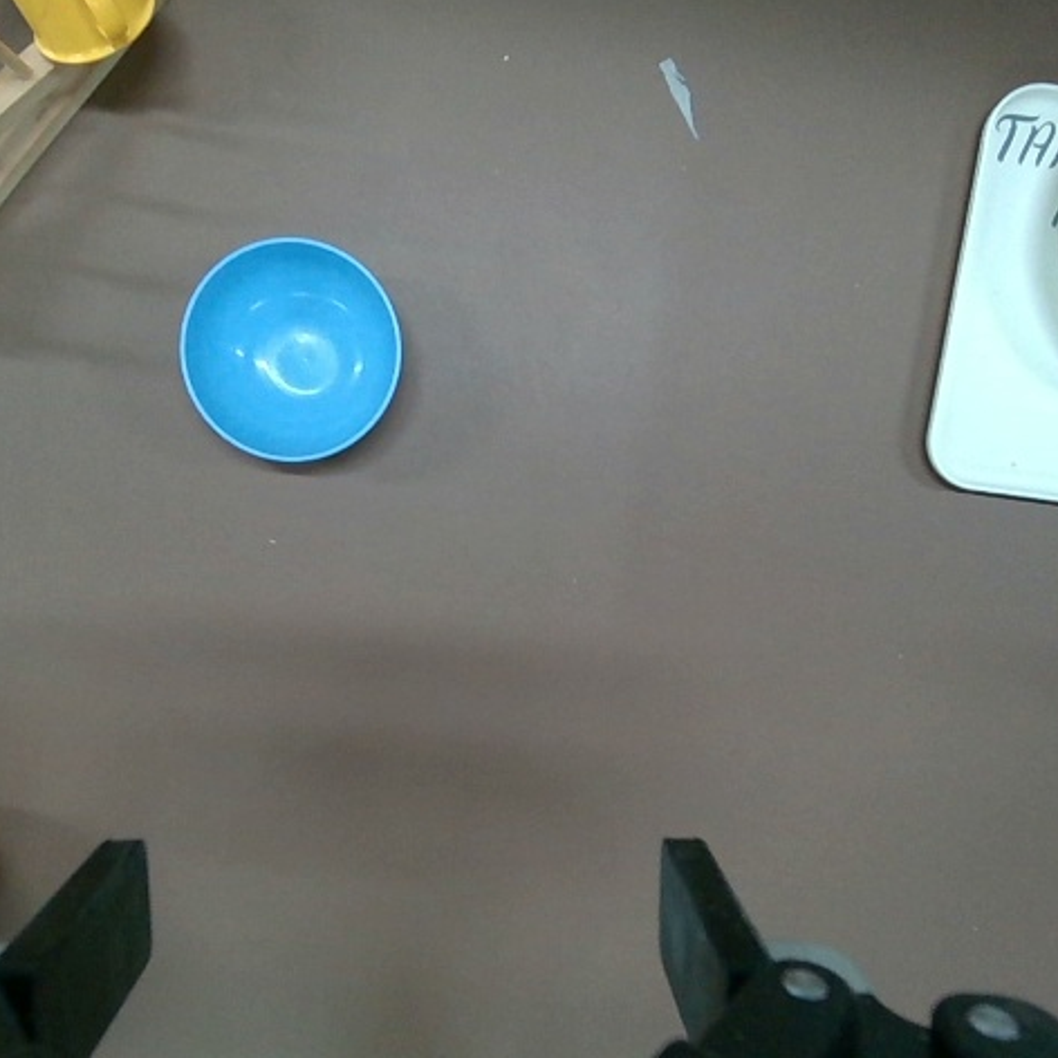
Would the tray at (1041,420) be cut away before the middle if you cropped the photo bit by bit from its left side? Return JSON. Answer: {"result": "no"}
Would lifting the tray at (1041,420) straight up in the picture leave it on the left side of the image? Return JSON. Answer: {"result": "no"}
